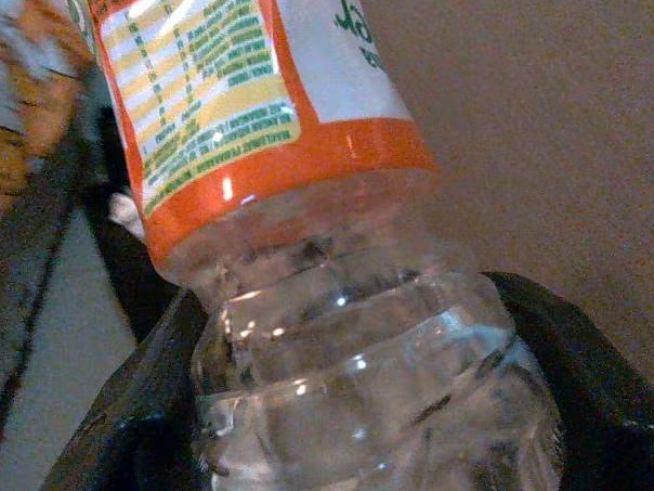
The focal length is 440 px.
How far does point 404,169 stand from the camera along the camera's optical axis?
0.074 metres

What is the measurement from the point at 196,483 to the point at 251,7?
0.077 m

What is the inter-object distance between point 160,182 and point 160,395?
0.033m

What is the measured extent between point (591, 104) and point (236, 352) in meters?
0.222

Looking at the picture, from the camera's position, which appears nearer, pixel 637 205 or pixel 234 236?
pixel 234 236

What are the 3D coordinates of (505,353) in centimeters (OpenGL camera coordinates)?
(3.0, -1.8, -7.3)

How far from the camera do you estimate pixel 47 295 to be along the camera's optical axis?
3.315ft

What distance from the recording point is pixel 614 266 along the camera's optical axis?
211mm

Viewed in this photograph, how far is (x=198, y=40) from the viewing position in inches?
2.83

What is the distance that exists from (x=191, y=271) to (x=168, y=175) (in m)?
0.017

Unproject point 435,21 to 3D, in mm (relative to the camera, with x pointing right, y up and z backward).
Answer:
(86, 177, -342)

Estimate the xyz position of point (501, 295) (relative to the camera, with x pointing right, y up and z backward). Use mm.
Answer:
(32, -9, -81)

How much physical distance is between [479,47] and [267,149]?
28.4 cm

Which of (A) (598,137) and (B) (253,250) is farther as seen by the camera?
(A) (598,137)

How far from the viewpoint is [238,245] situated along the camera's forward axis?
2.82 inches

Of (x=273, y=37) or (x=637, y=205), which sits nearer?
(x=273, y=37)

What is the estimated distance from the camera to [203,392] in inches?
2.80

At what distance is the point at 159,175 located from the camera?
70 millimetres

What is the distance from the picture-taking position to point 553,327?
0.072 meters

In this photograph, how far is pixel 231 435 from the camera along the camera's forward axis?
68 mm
